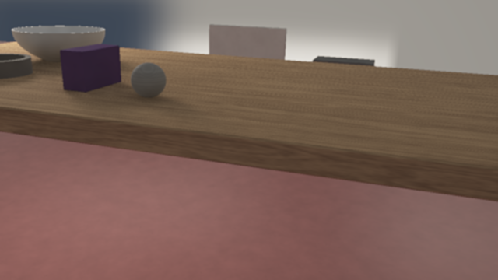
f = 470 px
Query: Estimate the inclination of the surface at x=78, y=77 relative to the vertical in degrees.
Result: 0
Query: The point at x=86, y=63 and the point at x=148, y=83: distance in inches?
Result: 3.8
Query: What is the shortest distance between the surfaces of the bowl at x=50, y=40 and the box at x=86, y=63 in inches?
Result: 5.4
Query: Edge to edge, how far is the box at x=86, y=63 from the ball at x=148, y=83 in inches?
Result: 2.5
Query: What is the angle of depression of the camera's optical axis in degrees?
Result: 18
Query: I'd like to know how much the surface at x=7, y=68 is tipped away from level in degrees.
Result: 90
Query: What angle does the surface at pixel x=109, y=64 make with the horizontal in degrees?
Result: 90
